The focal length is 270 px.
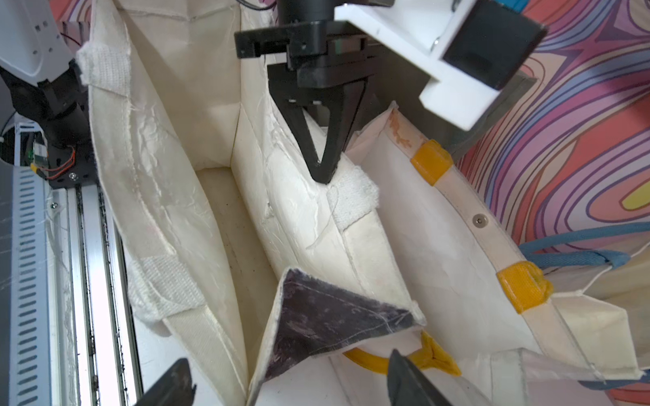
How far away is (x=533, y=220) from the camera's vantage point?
623mm

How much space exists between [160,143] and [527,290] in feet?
1.196

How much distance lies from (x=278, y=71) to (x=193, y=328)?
167 millimetres

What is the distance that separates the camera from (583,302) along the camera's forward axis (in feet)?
0.938

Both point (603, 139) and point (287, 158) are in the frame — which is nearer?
point (287, 158)

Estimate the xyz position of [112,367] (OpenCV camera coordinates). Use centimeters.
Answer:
(-27.4, 19.8, 31.0)

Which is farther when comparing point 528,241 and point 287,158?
point 528,241

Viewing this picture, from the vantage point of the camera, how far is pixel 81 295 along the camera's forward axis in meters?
0.335

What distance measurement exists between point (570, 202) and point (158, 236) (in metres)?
0.695

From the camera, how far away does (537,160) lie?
60.0 cm

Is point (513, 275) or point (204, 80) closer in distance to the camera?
point (513, 275)

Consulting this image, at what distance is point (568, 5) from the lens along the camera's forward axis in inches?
20.80

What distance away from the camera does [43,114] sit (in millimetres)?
356

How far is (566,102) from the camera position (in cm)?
54.9

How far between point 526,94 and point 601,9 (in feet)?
0.442

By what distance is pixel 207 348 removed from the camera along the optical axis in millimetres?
148

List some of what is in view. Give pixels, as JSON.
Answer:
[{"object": "folded side gusset", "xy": [255, 354]}]

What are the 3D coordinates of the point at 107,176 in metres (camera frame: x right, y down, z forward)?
(-0.147, -0.017, 0.169)
